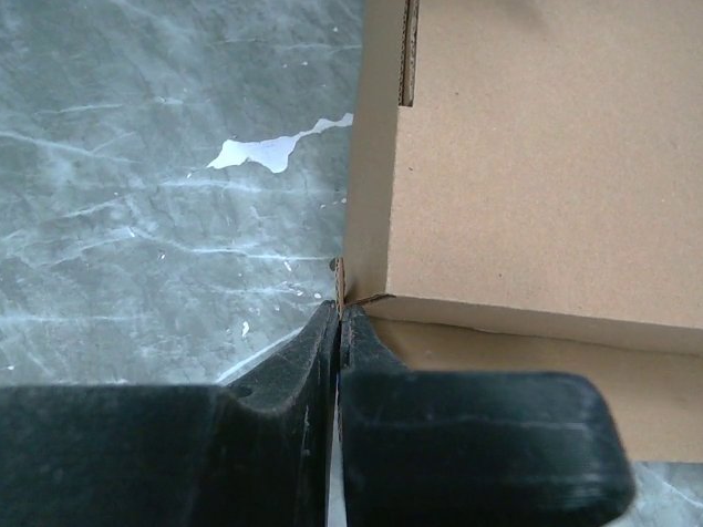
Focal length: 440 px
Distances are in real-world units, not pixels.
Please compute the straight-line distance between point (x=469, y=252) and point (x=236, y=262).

approx. 97 mm

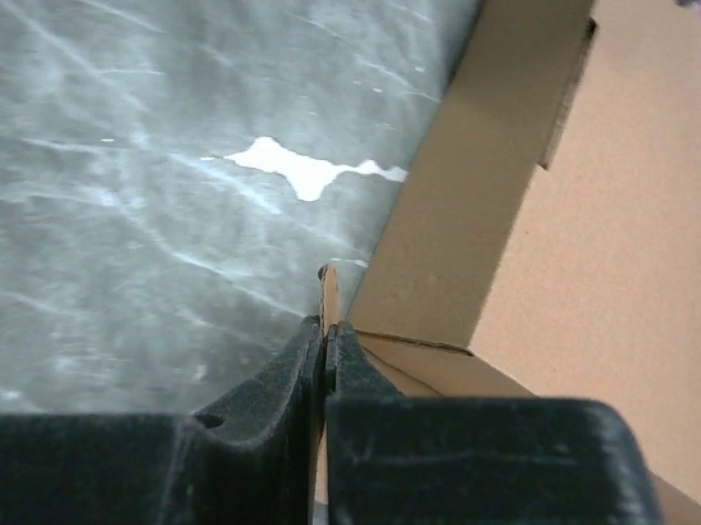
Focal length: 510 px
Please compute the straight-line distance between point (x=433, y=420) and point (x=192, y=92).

approx. 150 mm

